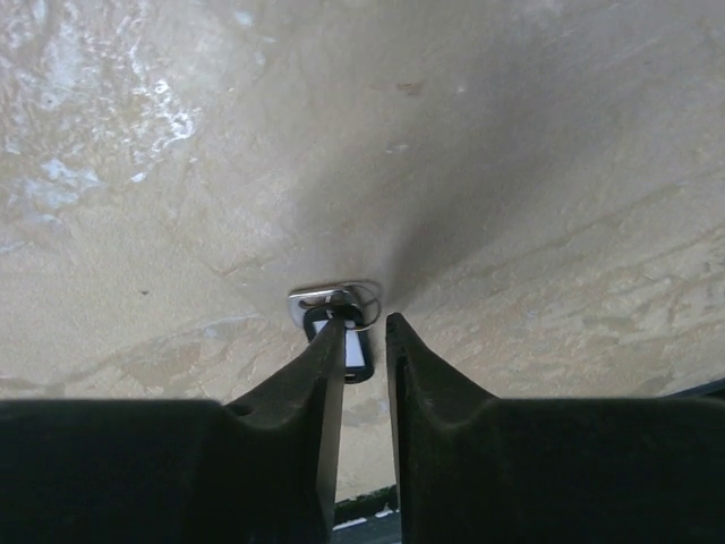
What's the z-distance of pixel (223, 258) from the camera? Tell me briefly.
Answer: Pixel (223, 258) is at a depth of 0.136 metres.
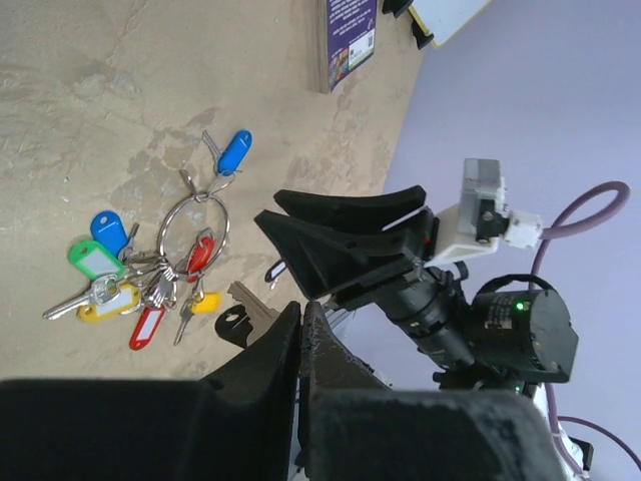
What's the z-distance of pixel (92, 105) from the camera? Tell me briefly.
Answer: Pixel (92, 105) is at a depth of 0.239 metres.
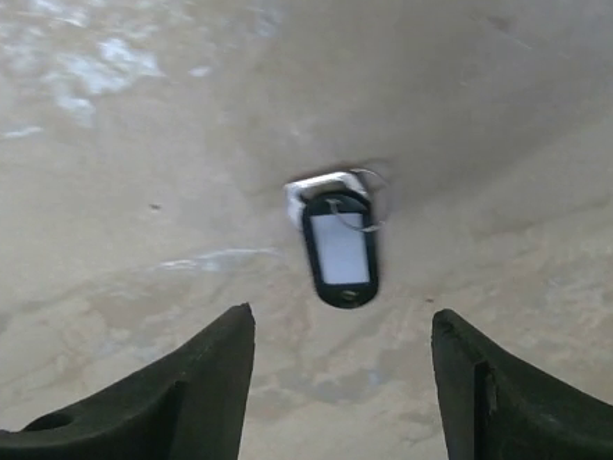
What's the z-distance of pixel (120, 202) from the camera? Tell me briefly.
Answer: Pixel (120, 202) is at a depth of 0.166 metres.
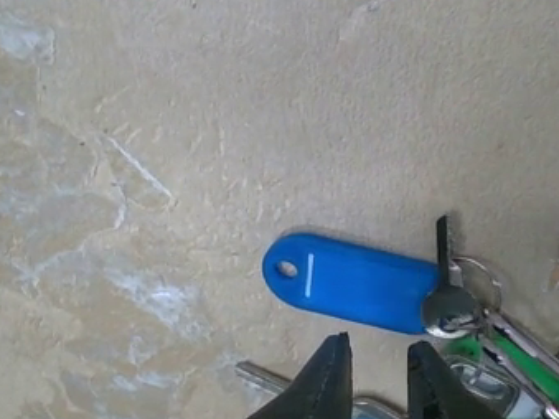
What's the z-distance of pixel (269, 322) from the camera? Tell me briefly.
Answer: Pixel (269, 322) is at a depth of 0.175 metres.
